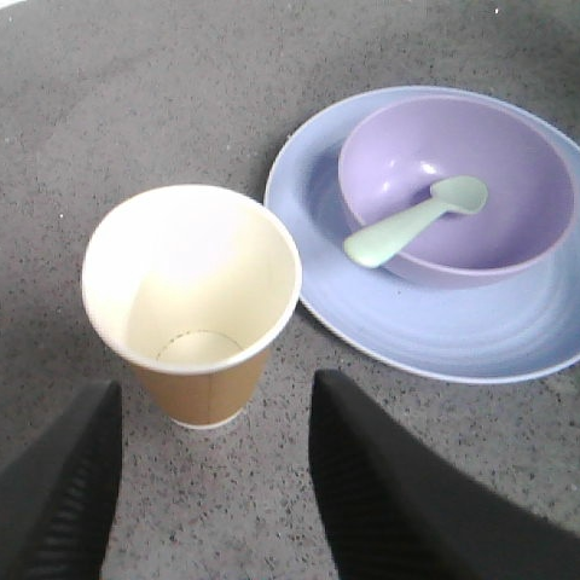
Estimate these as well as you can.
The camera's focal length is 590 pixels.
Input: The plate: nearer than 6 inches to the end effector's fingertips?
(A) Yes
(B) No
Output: (B) No
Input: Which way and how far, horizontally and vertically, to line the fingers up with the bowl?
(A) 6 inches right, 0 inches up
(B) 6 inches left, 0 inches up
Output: (A) 6 inches right, 0 inches up
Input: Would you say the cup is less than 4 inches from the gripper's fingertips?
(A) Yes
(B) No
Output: (B) No
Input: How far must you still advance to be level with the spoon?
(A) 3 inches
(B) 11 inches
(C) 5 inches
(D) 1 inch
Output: (B) 11 inches
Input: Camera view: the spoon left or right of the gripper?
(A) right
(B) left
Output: (A) right
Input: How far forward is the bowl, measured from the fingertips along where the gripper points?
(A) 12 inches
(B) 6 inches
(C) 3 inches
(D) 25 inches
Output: (A) 12 inches
